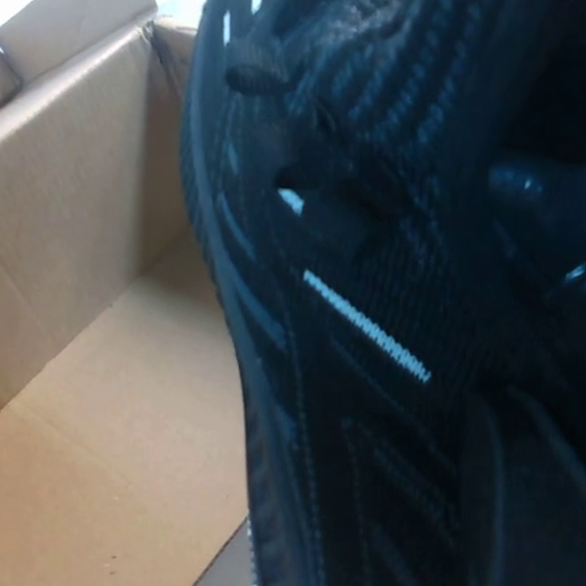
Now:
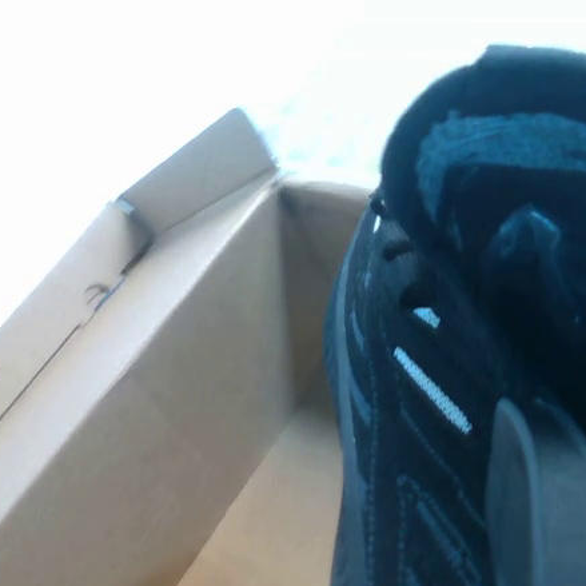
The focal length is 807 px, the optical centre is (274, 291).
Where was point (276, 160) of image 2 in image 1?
[156, 2]
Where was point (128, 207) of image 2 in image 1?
[0, 46]
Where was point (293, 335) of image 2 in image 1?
[147, 197]
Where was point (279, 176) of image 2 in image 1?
[154, 17]
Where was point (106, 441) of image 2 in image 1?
out of view
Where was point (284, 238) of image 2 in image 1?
[152, 88]
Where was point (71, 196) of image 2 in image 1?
out of view
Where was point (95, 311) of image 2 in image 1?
out of view
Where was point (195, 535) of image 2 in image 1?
[7, 384]
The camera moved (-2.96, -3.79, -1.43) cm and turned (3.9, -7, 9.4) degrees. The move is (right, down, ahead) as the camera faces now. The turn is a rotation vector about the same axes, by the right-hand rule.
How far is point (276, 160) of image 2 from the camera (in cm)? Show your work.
In image 1: (156, 2)
Lens distortion: small
With the camera's turn undone = (156, 2) rotated by (-3.9, 7, -9.4) degrees = (217, 80)
Disparity in y = 80 - 160 = -80 px
Pixels from centre = 80 - 291 = -211 px
Depth = (focal length * move down - pixels from centre * move ahead) / disparity = (807 * (-3.79) - (-211) * (-1.43)) / (-80) = (-3058.53 - 301.73) / (-80) = -3360.26 / (-80) = 42.0 cm
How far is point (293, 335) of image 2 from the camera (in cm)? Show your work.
In image 1: (147, 197)
Lens distortion: small
With the camera's turn undone = (147, 197) rotated by (-3.9, 7, -9.4) degrees = (238, 267)
Disparity in y = 267 - 335 = -68 px
Pixels from centre = 267 - 291 = -24 px
Depth = (focal length * move down - pixels from centre * move ahead) / disparity = (807 * (-3.79) - (-24) * (-1.43)) / (-68) = (-3058.53 - 34.32) / (-68) = -3092.85 / (-68) = 45.5 cm
